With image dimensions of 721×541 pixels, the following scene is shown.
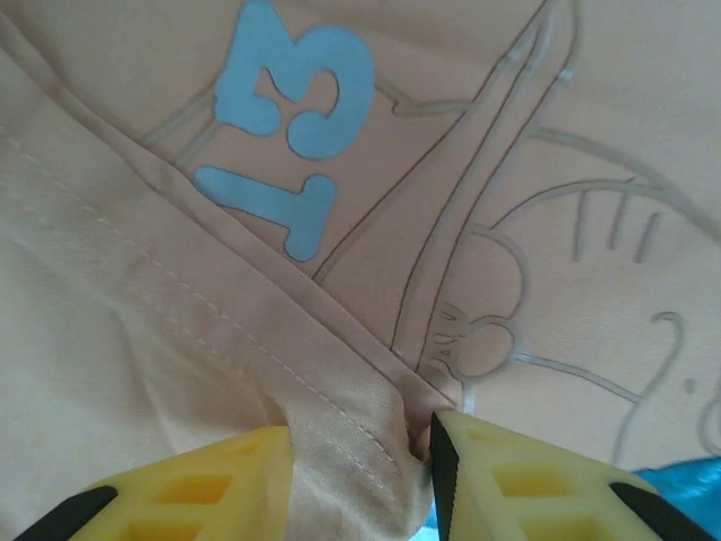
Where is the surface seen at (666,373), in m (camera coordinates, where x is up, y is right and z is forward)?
(-0.025, 0.076, 0.106)

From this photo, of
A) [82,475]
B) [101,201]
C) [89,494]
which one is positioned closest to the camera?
[89,494]

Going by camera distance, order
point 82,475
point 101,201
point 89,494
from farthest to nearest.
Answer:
point 82,475 → point 101,201 → point 89,494

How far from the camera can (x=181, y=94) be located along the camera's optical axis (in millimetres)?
82

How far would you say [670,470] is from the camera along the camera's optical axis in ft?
0.38

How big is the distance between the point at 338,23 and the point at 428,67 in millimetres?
18

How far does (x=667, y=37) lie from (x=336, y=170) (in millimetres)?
68

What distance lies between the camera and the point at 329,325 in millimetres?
95

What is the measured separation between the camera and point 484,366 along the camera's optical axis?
10.3 cm

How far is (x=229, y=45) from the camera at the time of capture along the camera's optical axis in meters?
0.08

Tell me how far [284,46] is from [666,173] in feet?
0.27

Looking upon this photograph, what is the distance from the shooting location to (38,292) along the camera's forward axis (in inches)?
3.62

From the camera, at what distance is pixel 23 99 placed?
80 millimetres

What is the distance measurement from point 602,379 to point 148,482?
9.9 centimetres

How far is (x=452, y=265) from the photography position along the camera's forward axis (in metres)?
0.10

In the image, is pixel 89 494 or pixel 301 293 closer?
pixel 89 494

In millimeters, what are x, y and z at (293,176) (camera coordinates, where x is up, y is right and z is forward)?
(19, -12, 87)

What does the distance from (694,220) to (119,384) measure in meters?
0.13

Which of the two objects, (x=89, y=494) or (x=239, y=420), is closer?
(x=89, y=494)

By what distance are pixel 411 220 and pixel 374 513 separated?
0.223ft

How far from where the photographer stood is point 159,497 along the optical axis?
6.4 centimetres

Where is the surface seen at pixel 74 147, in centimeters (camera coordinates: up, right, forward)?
(2.3, -5.2, 8.2)

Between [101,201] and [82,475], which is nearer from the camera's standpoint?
[101,201]
